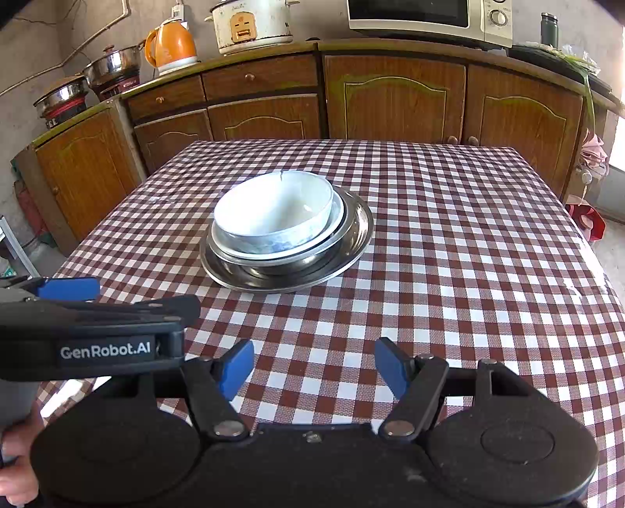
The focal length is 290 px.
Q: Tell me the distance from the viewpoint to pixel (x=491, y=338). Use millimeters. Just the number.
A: 242
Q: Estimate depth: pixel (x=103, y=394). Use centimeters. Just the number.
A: 6.8
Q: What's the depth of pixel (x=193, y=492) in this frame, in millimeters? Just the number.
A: 37
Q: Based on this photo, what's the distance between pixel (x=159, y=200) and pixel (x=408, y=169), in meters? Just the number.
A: 0.482
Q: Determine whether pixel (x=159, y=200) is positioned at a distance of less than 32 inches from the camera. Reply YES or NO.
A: YES
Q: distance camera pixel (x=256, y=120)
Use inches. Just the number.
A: 30.1
